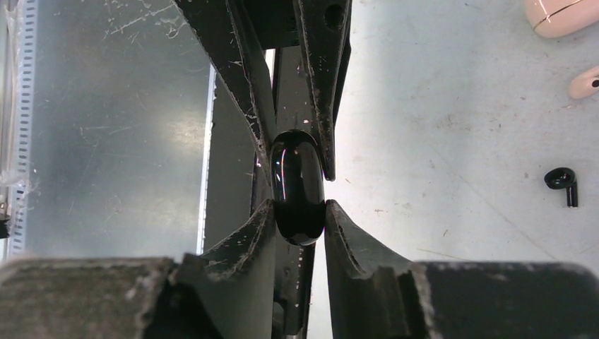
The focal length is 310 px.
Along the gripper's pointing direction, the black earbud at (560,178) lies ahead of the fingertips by 55 mm.
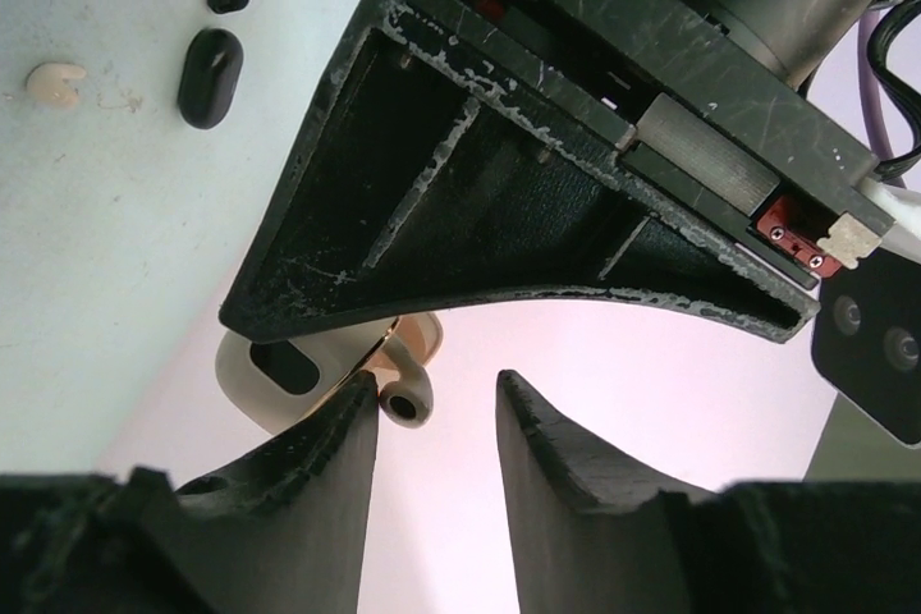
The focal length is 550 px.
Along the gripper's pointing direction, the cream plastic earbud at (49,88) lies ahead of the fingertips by 145 mm.
